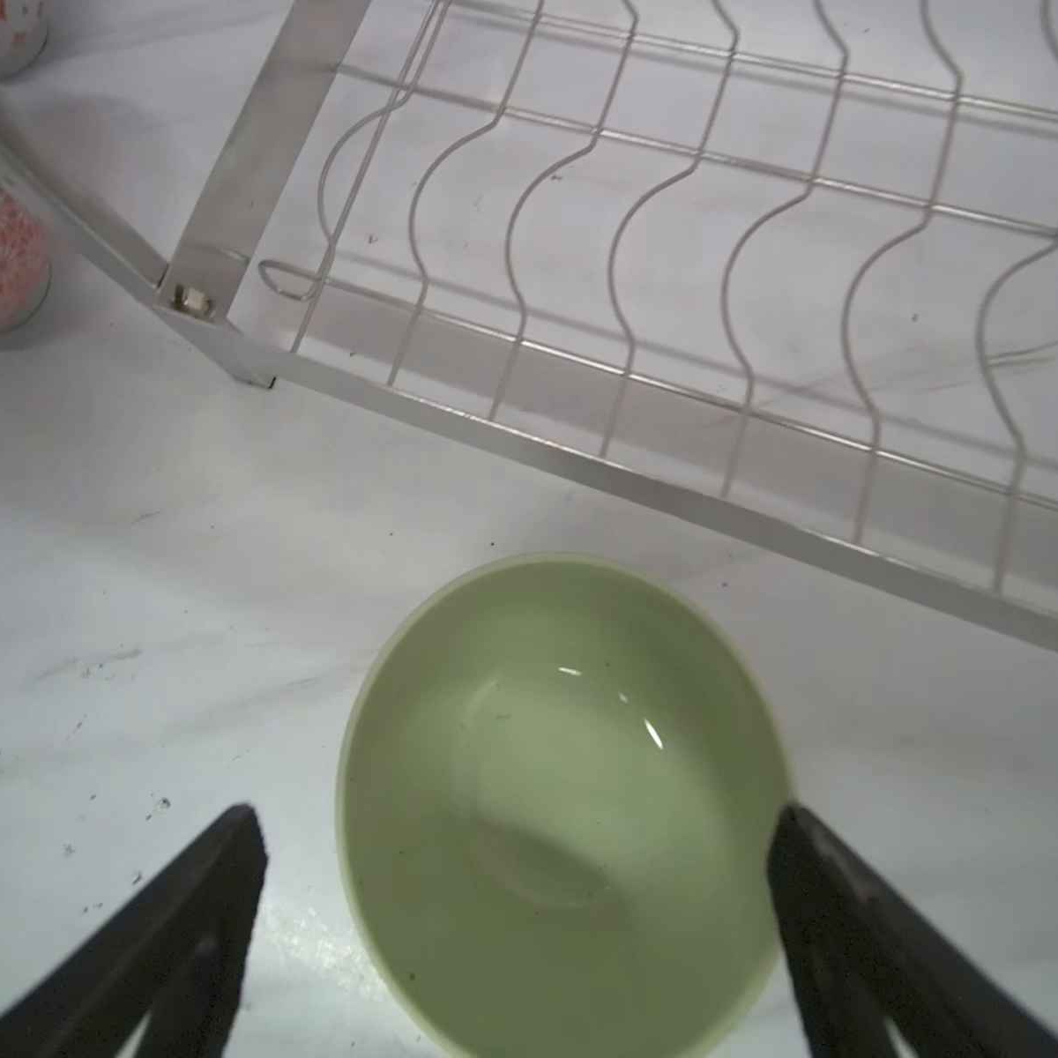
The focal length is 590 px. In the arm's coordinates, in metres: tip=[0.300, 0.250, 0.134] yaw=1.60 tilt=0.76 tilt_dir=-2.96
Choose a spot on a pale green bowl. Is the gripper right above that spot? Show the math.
Pale green bowl: pixel (558, 787)
Going straight down, the gripper lands at: (552, 752)
Gap right in the picture: about 0.002 m
Gap up in the picture: about -0.011 m
Picture right, in the arm's axes = (cos(yaw), sin(yaw)) = (cos(1.60), sin(1.60)) = (-0.029, 1.000)
Picture up, in the arm's axes = (-sin(yaw), cos(yaw)) = (-1.000, -0.029)
Move = gap right * picture right + gap up * picture up = 0.002 * (-0.029, 1.000) + (-0.011) * (-1.000, -0.029) = (0.011, 0.002) m
Target = tip + move = (0.300, 0.250) + (0.011, 0.002) = (0.311, 0.252) m
Distance to move = sqrt(0.011^2 + 0.002^2) = 0.011 m
Lined up (within 0.02 m)? 0.011 < 0.02, so yes
